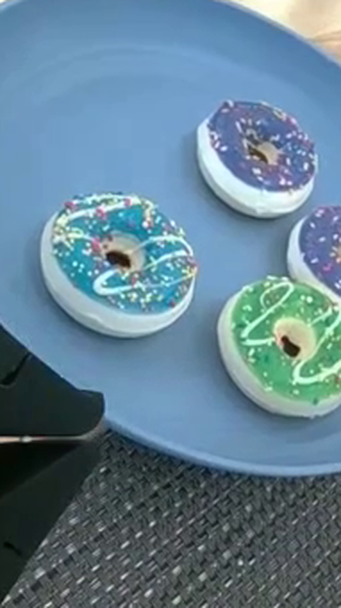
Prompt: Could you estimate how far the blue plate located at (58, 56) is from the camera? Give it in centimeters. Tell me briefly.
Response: Roughly 21.8 centimeters.

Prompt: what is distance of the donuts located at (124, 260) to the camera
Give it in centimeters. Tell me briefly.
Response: It's 18.2 centimeters away.

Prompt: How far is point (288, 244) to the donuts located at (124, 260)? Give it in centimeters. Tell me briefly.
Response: Approximately 7.7 centimeters.

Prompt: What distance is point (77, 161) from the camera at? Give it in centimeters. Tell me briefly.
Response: Estimated at 21.0 centimeters.

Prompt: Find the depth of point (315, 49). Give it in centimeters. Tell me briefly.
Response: Maybe 25.8 centimeters.

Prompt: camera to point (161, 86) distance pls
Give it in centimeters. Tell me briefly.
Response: Its depth is about 24.3 centimeters.

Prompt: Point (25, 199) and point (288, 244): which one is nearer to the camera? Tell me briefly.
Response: Point (25, 199) is the nearer one.

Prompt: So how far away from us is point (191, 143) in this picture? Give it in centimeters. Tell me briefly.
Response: About 23.7 centimeters.

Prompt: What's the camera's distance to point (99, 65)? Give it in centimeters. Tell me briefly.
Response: It's about 22.9 centimeters away.

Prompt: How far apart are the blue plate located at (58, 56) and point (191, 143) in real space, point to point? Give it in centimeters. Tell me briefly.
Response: Close to 5.7 centimeters.

